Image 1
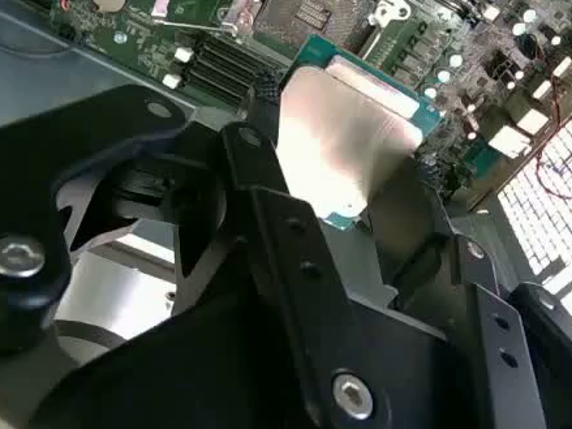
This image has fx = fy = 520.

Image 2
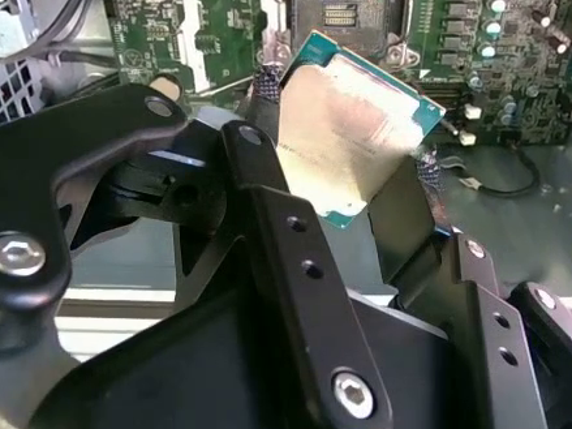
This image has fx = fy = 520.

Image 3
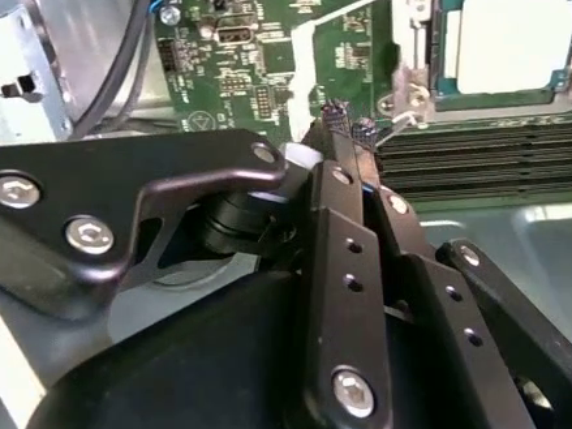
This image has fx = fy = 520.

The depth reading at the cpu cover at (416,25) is 0.196 m.
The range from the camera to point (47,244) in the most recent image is 0.070 m.
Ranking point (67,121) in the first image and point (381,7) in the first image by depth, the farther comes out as point (381,7) in the first image.
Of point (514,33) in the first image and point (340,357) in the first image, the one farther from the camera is point (514,33) in the first image.
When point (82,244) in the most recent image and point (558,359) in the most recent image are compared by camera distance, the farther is point (558,359) in the most recent image.
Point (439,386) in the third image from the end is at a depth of 0.080 m.
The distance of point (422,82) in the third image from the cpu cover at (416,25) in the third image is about 0.028 m.
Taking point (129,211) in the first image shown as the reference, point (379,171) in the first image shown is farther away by 0.047 m.
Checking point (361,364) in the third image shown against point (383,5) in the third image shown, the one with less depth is point (361,364) in the third image shown.
